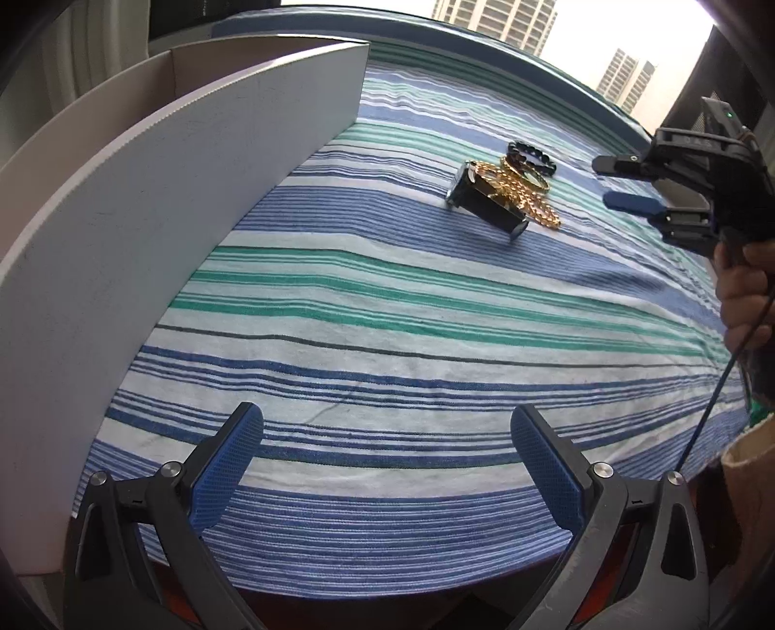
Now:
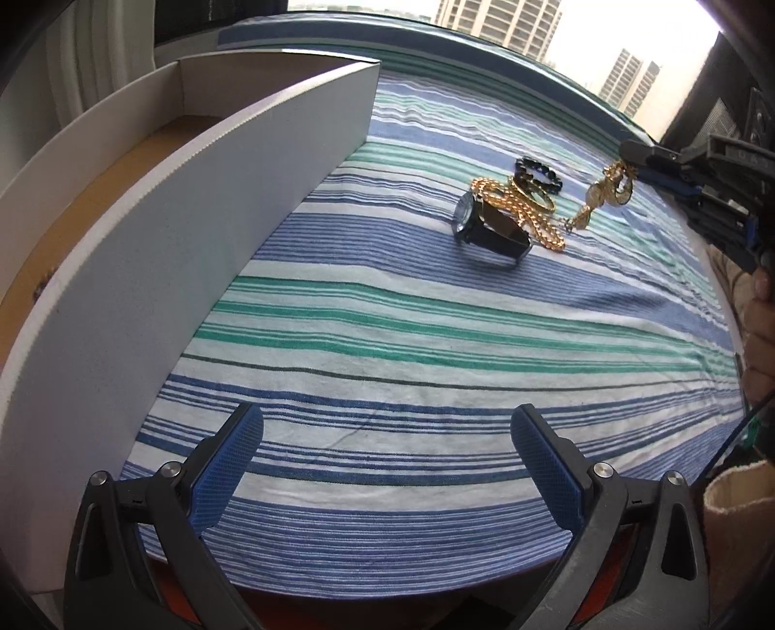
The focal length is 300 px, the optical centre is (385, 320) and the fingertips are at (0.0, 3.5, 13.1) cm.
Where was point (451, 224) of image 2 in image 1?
[442, 198]
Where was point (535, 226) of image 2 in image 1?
[529, 203]
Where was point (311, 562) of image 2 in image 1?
[285, 555]
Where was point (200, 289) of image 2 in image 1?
[177, 260]
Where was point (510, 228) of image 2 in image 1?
[504, 205]
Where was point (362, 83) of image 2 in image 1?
[351, 62]
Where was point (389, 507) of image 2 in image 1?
[374, 492]
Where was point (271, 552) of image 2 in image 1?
[241, 542]
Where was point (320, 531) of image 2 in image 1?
[295, 519]
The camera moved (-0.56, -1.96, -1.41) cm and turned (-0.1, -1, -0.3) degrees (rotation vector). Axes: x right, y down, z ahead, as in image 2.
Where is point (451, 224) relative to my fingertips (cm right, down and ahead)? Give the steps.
In image 1: (442, 198)
Lens distortion: too large to triangulate
Estimated depth ≈ 25.1 cm
Right of the camera ≈ 5.8 cm
Down from the camera ≈ -8.5 cm
Offset = (right, down, depth) − fingertips = (5.8, -8.5, 25.1) − (0.0, 3.5, 13.1) = (5.8, -12.0, 12.0) cm
Between the fingers? no
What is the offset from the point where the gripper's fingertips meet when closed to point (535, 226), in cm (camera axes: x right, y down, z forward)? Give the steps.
In image 1: (529, 203)
Lens distortion: too large to triangulate
Estimated depth ≈ 27.1 cm
Right of the camera ≈ 15.5 cm
Down from the camera ≈ -9.7 cm
Offset = (right, down, depth) − fingertips = (15.5, -9.7, 27.1) − (0.0, 3.5, 13.1) = (15.5, -13.2, 14.0) cm
Between the fingers? no
